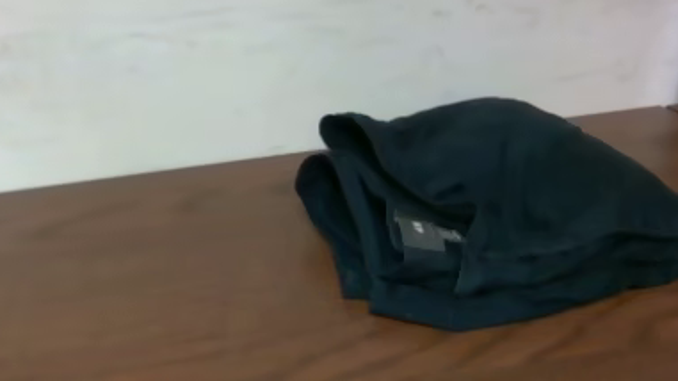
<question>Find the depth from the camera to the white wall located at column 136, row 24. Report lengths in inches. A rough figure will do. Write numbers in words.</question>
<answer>twenty-one inches</answer>
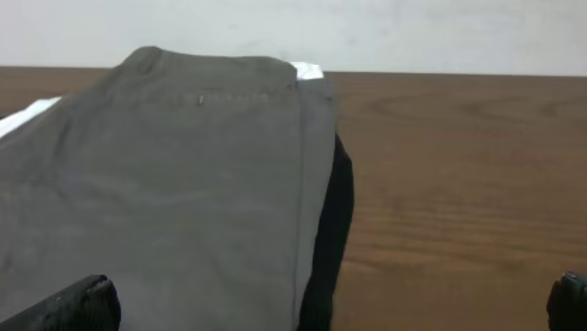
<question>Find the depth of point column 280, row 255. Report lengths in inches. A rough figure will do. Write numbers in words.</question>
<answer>eleven inches</answer>
